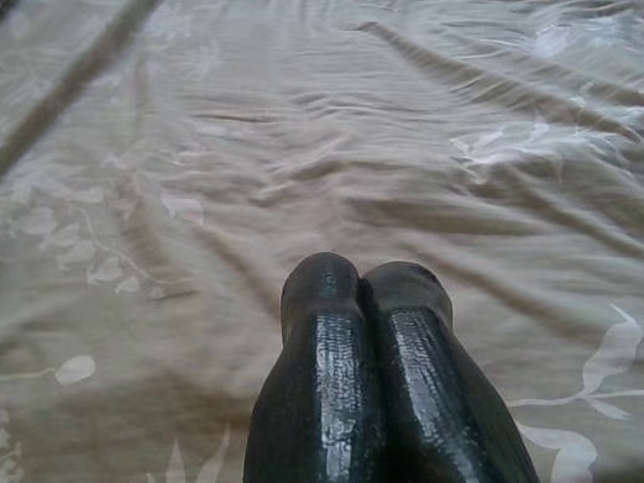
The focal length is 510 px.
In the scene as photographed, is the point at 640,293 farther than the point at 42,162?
No

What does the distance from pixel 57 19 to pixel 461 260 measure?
0.553 meters

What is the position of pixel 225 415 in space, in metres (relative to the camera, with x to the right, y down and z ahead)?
(-0.053, 0.095, 0.268)

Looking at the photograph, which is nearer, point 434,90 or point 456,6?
point 434,90

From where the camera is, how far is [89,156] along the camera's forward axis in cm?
42.4

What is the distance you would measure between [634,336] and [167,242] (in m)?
0.310

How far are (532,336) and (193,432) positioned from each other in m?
0.205

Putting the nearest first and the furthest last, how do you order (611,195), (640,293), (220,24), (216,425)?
1. (216,425)
2. (640,293)
3. (611,195)
4. (220,24)

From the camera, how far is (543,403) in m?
0.271

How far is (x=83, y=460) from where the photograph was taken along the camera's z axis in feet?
0.839

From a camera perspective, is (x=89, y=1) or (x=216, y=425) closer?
(x=216, y=425)

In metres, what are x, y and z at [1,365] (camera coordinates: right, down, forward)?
(-0.189, 0.073, 0.289)

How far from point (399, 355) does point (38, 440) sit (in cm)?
27.1

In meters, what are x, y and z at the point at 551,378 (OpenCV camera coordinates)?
(0.132, 0.079, 0.280)

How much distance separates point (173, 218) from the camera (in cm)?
37.0

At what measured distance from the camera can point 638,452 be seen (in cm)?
25.1

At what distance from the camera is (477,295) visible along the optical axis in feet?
1.048

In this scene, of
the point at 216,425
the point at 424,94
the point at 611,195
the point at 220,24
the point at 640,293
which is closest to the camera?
the point at 216,425

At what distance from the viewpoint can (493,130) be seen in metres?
0.434

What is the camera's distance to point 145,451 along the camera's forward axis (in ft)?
0.848

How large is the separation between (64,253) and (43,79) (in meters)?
0.255

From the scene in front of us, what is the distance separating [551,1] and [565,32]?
8.5 centimetres

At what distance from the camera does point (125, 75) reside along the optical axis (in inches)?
20.13
